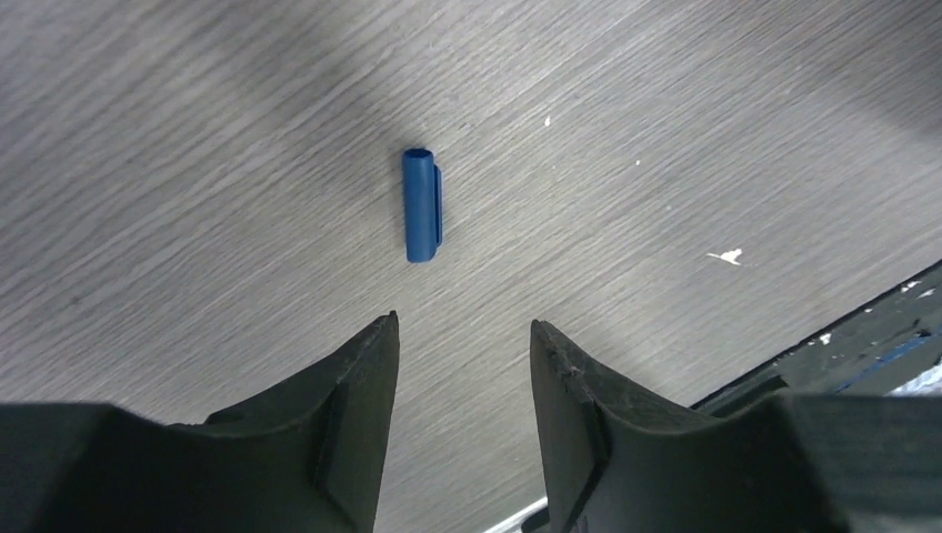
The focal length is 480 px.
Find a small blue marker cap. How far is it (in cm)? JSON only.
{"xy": [420, 204], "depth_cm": 17.6}
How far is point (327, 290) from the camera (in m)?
0.20
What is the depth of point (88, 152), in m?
0.15
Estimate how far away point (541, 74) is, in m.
0.17
